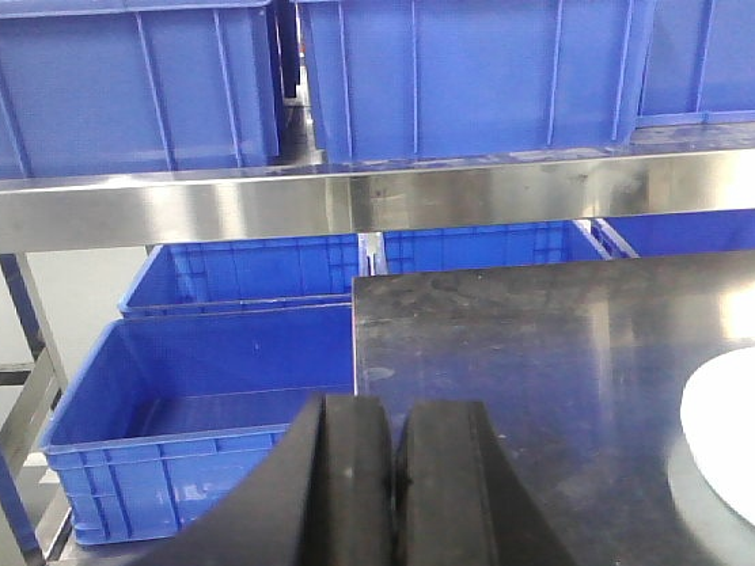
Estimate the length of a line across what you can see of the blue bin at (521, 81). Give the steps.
Actual span ≈ 31.5 cm
Edges: (310, 81), (641, 81)
Span in the image = 641 − 310 = 331 px
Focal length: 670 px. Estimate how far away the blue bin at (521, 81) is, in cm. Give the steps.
Depth = focal length × actual span / span in the image = 670 × 31.5 / 331 = 63.8 cm
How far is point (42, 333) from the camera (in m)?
1.480
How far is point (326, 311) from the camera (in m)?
1.144
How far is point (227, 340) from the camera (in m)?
1.158
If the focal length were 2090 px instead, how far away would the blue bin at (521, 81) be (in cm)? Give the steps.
Depth = focal length × actual span / span in the image = 2090 × 31.5 / 331 = 198.9 cm
